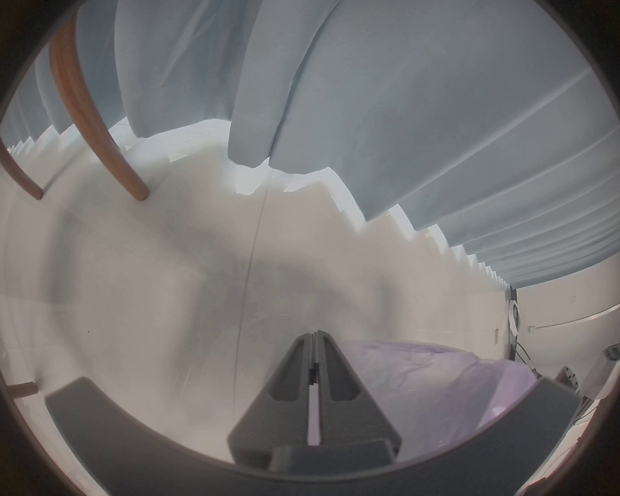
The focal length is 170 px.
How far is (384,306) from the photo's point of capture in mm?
325

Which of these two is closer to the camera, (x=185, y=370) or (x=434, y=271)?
(x=185, y=370)

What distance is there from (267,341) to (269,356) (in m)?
0.024

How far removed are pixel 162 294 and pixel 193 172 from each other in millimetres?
204

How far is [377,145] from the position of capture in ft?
0.780

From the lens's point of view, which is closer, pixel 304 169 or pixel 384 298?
pixel 304 169

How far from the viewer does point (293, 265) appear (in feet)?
0.892

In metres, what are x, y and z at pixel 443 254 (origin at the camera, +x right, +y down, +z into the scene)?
(0.474, 0.023, 0.493)

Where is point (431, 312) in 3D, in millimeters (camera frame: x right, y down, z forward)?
(344, 184, 390)

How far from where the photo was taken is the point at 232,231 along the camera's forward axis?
0.246 meters

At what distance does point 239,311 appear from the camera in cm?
22.0

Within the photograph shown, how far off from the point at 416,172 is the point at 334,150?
0.458 feet

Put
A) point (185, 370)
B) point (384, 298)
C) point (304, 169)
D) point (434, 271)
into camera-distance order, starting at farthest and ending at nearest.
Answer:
point (434, 271) → point (384, 298) → point (304, 169) → point (185, 370)

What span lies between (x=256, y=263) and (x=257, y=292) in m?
0.044

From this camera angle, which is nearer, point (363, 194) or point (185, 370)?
point (185, 370)

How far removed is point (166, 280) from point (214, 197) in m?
0.149

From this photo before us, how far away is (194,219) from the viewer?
22.5 cm

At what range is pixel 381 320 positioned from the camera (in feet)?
1.027

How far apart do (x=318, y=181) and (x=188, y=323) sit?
1.130 ft

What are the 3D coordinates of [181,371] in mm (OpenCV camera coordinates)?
(-178, 172, 161)

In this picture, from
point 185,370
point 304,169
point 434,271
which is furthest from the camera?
point 434,271

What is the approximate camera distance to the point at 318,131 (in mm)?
203

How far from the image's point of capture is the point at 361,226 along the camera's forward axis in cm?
35.8
